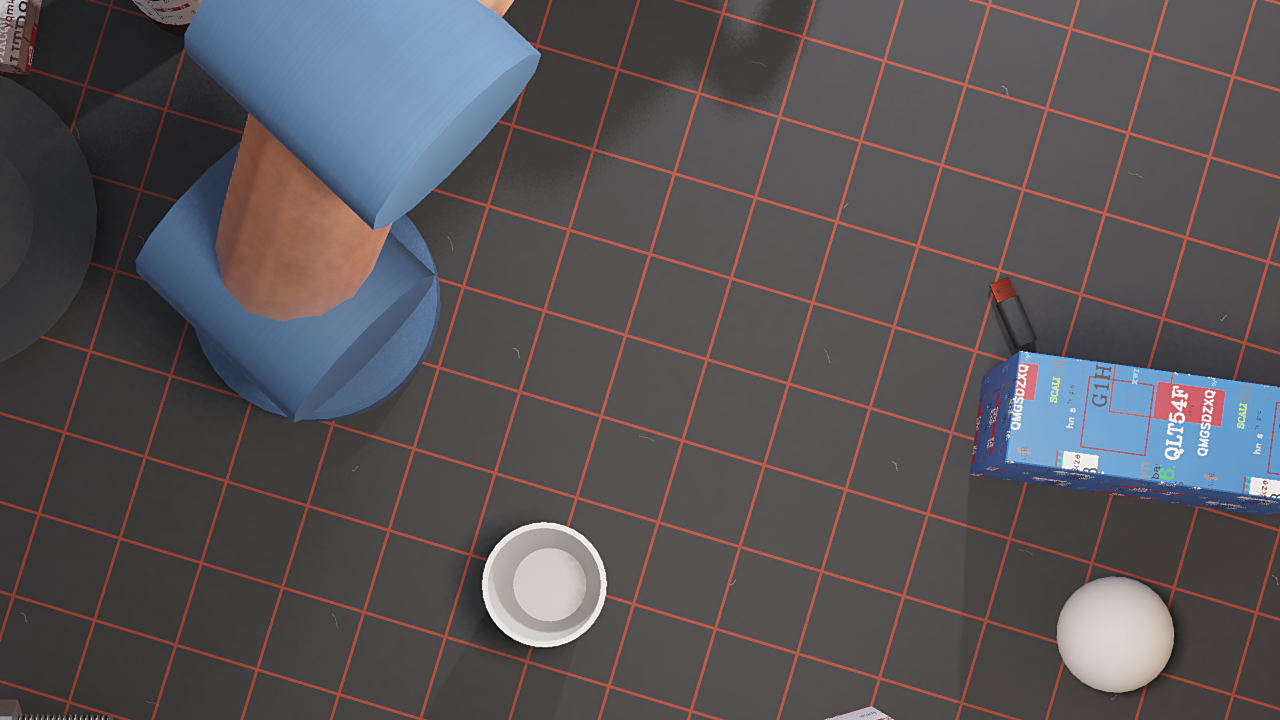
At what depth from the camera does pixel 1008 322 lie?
6.050ft

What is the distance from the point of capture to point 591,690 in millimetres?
1840

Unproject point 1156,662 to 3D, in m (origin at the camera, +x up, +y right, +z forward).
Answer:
(-0.172, 0.294, 1.784)

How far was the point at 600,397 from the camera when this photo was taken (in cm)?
185.3

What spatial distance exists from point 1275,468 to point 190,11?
2.176 ft

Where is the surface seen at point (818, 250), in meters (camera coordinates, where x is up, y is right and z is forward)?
(0.065, 0.106, 1.858)

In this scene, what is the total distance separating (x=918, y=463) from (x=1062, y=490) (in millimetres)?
86

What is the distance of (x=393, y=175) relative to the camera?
1371mm

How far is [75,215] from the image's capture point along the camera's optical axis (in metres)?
1.851

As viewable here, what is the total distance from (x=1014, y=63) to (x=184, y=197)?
0.520m

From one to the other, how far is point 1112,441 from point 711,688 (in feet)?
1.046

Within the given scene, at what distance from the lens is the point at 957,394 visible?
1.851 meters

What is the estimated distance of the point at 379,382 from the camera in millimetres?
1820

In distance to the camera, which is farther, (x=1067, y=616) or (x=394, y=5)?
(x=1067, y=616)

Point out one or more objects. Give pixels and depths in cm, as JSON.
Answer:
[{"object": "cup", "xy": [544, 584], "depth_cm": 184.1}, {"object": "plug", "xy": [1012, 313], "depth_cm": 184.4}]

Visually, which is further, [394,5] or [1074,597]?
[1074,597]

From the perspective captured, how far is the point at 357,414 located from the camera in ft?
6.050

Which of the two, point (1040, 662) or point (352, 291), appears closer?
point (352, 291)
